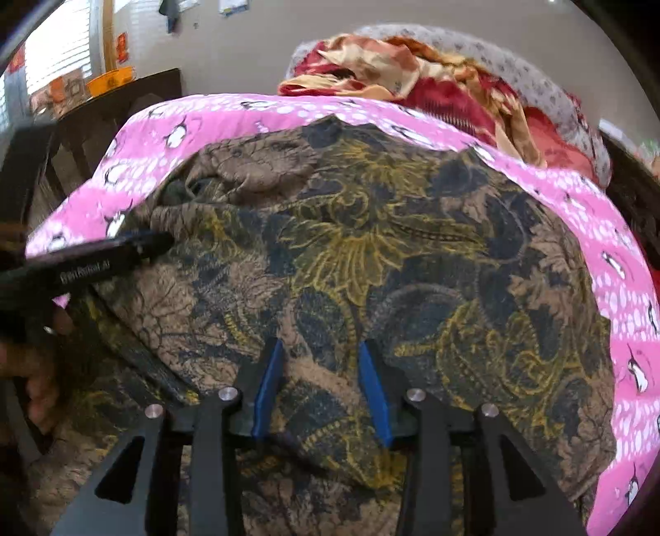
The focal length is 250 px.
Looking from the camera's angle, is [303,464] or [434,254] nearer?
[303,464]

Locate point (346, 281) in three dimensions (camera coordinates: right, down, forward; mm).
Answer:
(15, 0, 138)

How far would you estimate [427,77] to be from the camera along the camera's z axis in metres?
0.452

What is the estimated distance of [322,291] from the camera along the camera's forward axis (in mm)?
135

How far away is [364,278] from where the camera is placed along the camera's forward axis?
0.457 feet

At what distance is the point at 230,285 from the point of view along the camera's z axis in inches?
5.43

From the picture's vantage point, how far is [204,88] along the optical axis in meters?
1.081

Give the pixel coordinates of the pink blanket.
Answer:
[619,231]

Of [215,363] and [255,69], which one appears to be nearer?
[215,363]

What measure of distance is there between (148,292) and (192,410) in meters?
0.089

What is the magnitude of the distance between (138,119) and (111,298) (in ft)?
1.170

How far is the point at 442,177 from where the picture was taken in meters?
0.172

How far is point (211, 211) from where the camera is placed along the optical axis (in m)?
0.162

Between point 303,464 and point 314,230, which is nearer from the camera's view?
point 303,464

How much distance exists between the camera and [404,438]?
0.063 meters

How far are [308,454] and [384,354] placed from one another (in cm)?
5.7

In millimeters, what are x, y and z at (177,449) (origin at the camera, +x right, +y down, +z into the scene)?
(-48, 56, 61)

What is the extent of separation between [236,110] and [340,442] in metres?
0.328
